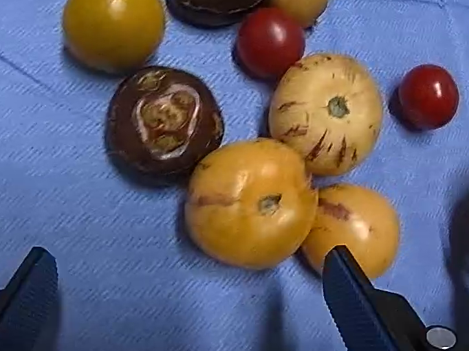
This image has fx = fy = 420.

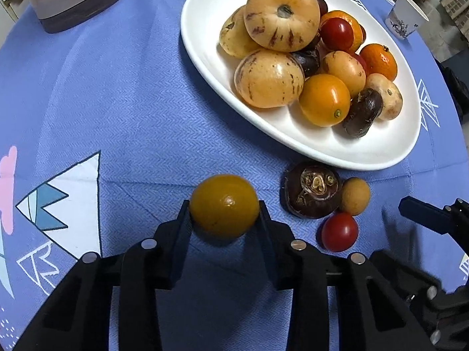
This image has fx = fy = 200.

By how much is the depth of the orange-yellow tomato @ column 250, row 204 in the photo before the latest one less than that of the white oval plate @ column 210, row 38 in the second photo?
2.0 cm
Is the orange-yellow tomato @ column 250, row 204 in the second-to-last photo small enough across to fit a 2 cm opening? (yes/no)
no
